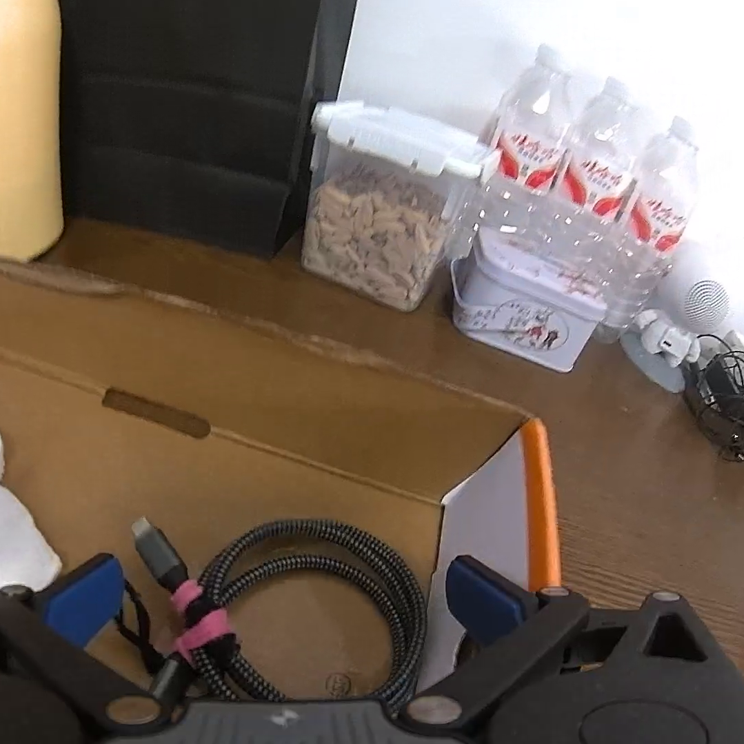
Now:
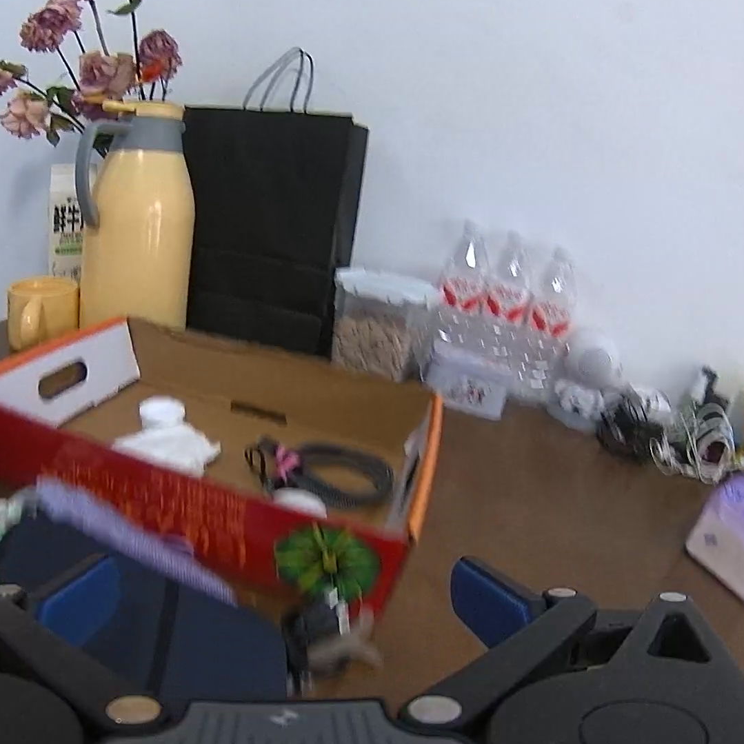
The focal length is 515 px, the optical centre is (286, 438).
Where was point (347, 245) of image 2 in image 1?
[334, 64]
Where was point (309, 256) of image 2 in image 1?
[268, 81]
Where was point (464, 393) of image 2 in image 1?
[525, 330]
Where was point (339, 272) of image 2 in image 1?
[321, 110]
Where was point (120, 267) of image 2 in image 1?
out of view
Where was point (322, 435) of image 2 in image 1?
[276, 468]
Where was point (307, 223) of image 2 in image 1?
[264, 24]
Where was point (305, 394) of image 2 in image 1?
[246, 384]
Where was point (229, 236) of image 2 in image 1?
[129, 55]
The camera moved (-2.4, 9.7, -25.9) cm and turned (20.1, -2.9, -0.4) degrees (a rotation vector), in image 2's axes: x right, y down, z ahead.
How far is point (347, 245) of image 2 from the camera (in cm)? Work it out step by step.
In image 1: (334, 64)
Lens distortion: too large to triangulate
Depth by eye ≈ 64.2 cm
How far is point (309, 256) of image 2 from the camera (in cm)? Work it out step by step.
In image 1: (268, 81)
Lens distortion: too large to triangulate
Depth by eye ≈ 61.0 cm
